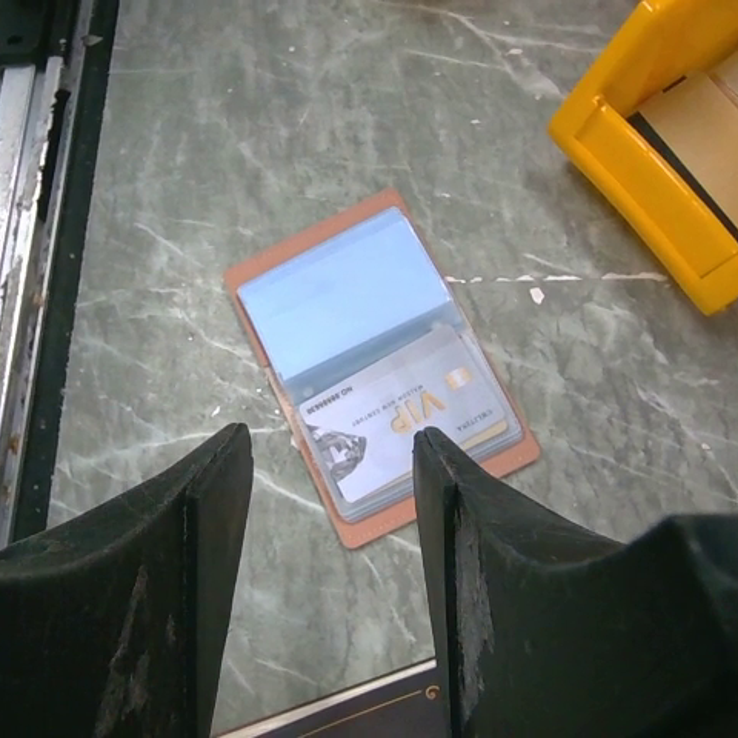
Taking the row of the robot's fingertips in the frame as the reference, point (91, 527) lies below it.
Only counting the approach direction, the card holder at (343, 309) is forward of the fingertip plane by 13.5cm.
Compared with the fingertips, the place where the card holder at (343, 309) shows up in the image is higher.
